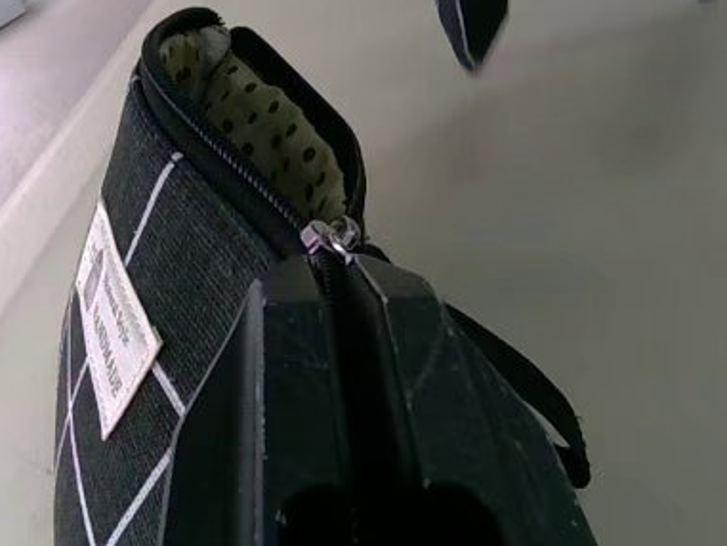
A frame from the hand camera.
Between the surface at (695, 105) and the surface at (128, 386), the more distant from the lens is the surface at (695, 105).
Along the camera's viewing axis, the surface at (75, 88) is 0.447 m out.
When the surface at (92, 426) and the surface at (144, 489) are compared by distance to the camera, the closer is the surface at (144, 489).
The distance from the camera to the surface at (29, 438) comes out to 0.224 m.
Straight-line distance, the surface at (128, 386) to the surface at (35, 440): 0.101 m.
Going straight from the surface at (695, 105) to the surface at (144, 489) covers 0.191 m.
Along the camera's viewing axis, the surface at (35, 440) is 0.222 m out.
